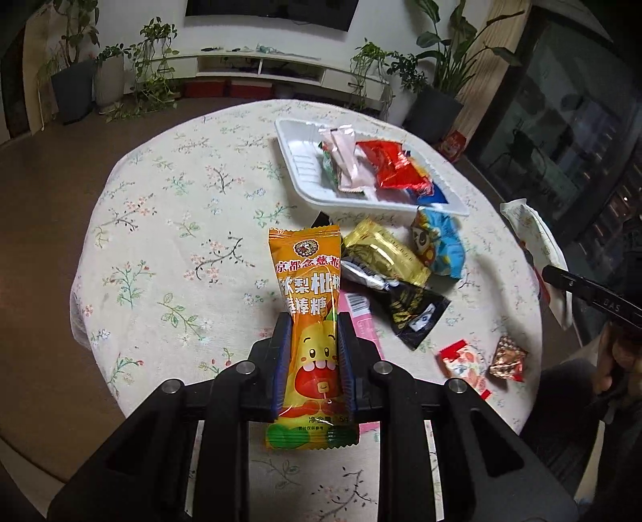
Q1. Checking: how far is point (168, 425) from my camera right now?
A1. ~1.9in

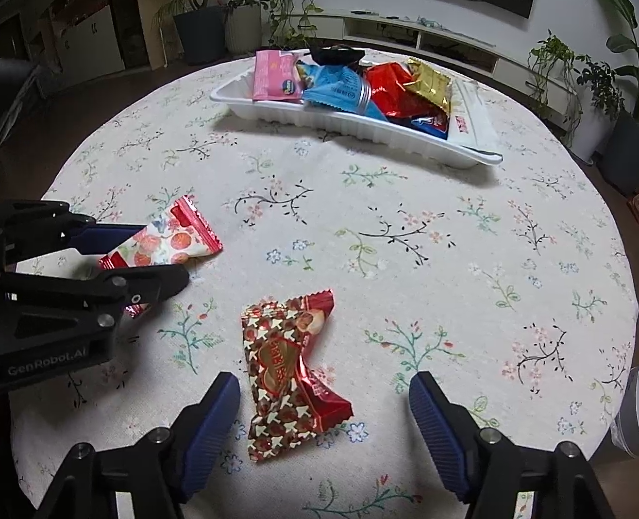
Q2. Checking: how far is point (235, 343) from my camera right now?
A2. ~5.4in

